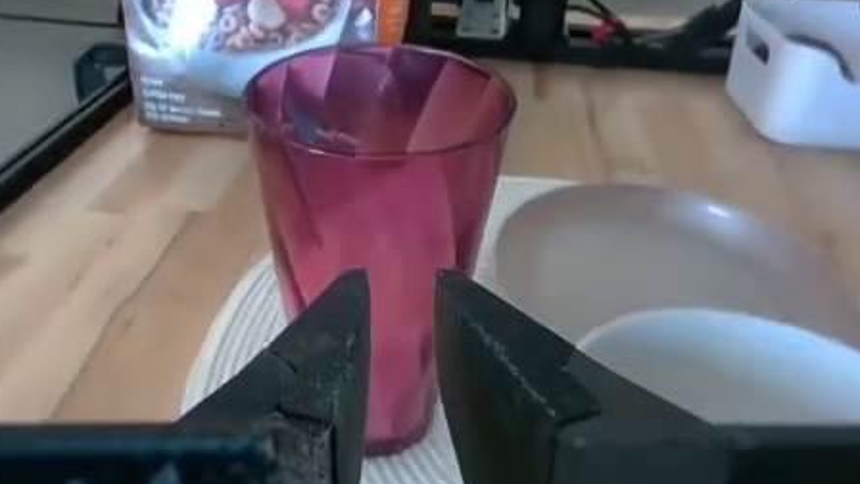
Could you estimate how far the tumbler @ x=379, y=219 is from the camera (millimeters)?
186 mm

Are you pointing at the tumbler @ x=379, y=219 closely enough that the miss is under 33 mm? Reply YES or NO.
YES

